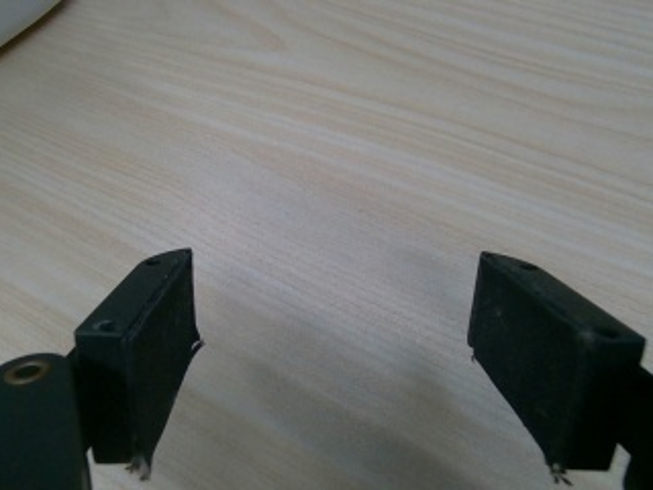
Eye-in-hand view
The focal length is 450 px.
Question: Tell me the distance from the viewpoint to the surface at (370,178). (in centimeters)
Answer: 15.3 centimeters

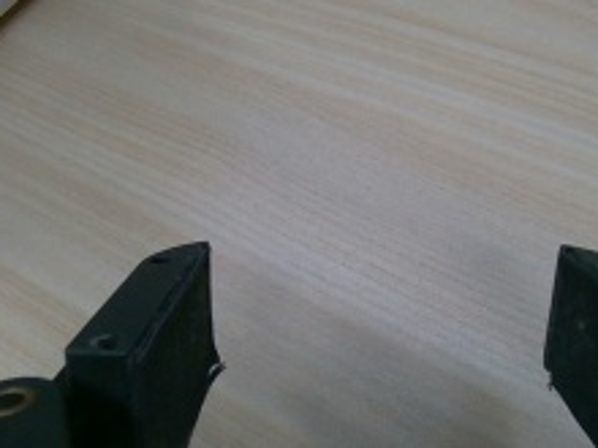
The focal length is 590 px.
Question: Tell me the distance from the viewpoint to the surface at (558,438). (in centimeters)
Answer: 11.7 centimeters

